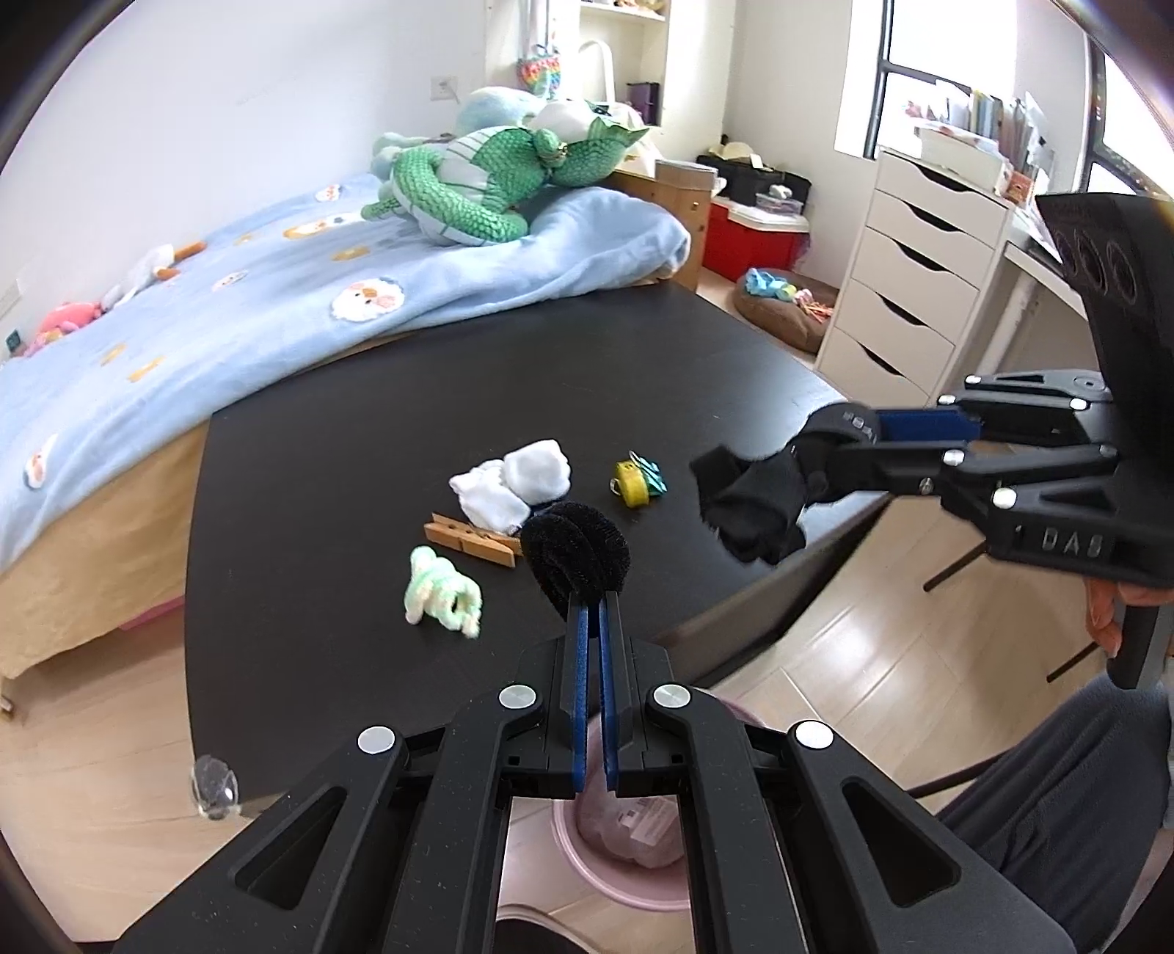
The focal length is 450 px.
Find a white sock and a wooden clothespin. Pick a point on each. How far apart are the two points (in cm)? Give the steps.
White sock: pixel (536, 472), depth ≈ 25.8 cm
Wooden clothespin: pixel (446, 531), depth ≈ 25.4 cm
Gap in the image plane ≈ 6.3 cm
Depth gap = 25.8 - 25.4 = 0.4 cm
Total distance = √(gap in the image plane² + depth gap²) = √(6.3² + 0.4²) = 6.3 cm
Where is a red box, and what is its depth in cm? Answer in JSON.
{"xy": [743, 240], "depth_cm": 138.6}
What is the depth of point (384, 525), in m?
0.270
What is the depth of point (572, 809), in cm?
40.4
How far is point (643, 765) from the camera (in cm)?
6.6
